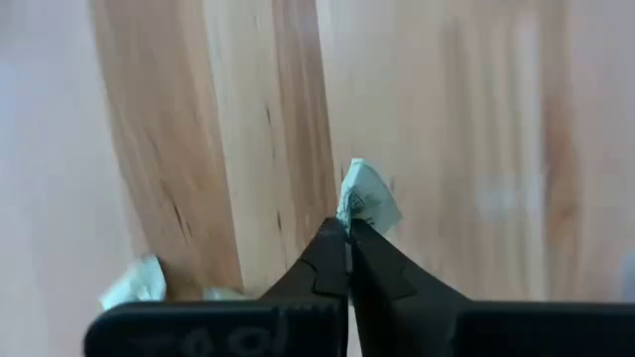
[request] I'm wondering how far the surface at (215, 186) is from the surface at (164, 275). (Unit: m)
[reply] 0.045
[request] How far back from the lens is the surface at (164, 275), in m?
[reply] 0.141
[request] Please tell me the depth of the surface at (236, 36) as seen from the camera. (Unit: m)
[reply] 0.138
